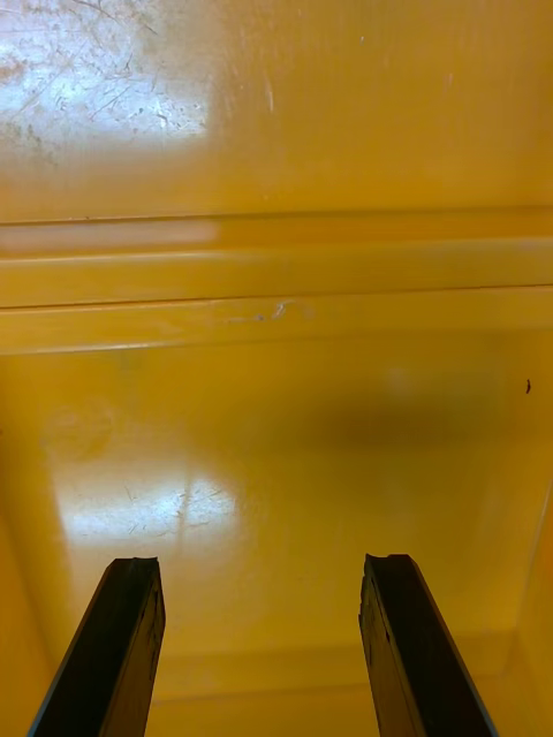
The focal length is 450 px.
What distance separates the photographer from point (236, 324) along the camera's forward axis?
14.4cm

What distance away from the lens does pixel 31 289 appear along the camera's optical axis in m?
0.138

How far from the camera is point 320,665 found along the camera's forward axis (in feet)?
0.966

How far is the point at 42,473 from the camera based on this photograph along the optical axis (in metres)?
0.233

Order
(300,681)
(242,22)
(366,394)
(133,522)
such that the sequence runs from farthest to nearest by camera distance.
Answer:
(300,681)
(133,522)
(366,394)
(242,22)

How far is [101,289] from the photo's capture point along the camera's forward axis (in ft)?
0.456

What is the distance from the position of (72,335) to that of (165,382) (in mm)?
78

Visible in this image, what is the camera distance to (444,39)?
17.3 centimetres

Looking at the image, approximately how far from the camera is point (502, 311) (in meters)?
0.146

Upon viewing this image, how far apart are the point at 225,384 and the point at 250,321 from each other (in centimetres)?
8.1

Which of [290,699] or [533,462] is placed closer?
[533,462]

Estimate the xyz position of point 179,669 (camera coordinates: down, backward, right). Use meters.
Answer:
(0.202, -0.290, -0.056)

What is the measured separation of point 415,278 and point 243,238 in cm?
5.9

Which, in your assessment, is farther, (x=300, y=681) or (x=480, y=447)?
(x=300, y=681)

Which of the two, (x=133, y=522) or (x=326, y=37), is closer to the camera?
(x=326, y=37)

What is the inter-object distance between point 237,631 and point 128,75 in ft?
0.990

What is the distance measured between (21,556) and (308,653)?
187 mm

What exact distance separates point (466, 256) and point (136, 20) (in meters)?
0.147

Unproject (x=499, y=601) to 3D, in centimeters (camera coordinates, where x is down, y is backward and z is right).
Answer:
(15.5, -28.3, 14.8)

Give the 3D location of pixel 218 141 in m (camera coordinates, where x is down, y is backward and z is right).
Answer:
(-0.088, -0.182, -0.019)

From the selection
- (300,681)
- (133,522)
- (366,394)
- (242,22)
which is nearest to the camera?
(242,22)

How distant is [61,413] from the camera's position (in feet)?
0.726

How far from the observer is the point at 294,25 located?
169mm
